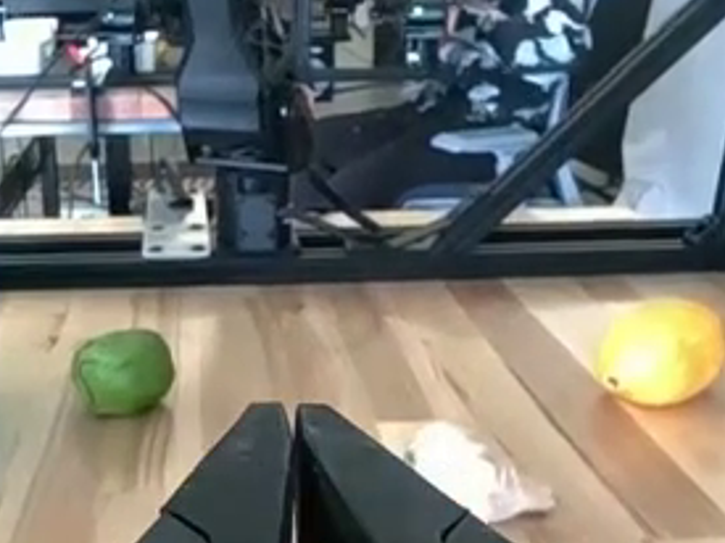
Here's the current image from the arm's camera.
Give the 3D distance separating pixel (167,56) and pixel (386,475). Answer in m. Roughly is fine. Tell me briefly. The real-world distance between pixel (167,56) and pixel (386,475) is approximately 1.81 metres.
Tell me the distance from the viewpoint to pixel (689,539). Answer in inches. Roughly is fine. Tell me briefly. Relative to the camera, pixel (689,539) sits at a depth of 14 inches.
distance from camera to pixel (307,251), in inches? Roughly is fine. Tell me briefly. In this image, the depth of pixel (307,251) is roughly 25 inches.
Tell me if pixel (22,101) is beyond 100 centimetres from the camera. Yes.
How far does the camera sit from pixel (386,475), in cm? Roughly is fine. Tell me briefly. Pixel (386,475) has a depth from the camera of 8 centimetres.
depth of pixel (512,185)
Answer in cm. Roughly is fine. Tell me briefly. The depth of pixel (512,185) is 64 centimetres.
